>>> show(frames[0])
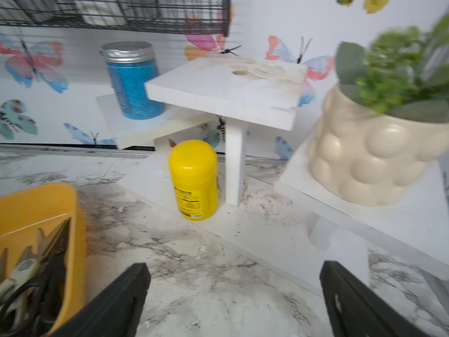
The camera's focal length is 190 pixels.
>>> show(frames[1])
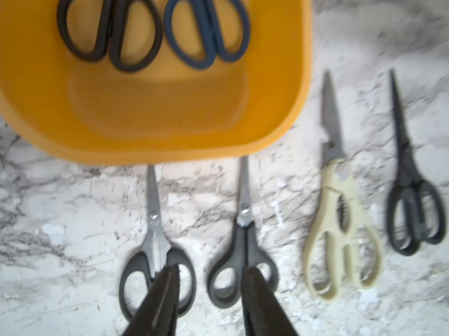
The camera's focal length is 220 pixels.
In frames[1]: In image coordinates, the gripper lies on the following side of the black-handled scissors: left.
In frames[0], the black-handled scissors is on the left.
